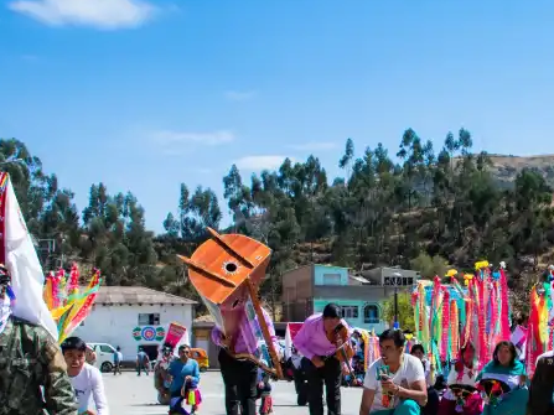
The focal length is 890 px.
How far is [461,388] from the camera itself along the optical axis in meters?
13.8

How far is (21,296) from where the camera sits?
231 inches

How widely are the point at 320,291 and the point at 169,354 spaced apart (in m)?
48.0

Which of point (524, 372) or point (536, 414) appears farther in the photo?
point (524, 372)

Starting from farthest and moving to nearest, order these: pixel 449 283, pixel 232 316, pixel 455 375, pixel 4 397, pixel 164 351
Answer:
pixel 164 351 > pixel 449 283 > pixel 455 375 > pixel 232 316 > pixel 4 397

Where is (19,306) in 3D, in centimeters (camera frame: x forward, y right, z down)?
(583, -161, 63)

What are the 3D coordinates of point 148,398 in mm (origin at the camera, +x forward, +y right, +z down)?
(23462, -3327, 4968)

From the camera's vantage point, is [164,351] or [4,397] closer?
[4,397]

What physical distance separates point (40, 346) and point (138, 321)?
5960 centimetres

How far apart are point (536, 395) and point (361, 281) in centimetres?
7204

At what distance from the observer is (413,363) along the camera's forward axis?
957cm

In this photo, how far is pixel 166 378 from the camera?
19.4 metres

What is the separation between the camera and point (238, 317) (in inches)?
449

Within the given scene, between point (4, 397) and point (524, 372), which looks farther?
point (524, 372)

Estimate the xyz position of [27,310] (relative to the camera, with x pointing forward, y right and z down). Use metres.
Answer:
(5.85, -1.56, 0.66)

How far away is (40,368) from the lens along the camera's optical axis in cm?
565

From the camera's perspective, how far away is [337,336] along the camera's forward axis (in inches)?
446

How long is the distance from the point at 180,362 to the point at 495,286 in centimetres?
631

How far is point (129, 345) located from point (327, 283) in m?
19.2

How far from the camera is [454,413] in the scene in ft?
44.9

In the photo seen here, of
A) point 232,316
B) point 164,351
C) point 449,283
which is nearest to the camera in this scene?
point 232,316

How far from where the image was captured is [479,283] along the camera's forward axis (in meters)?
17.3

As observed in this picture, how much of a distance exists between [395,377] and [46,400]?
4.75 meters
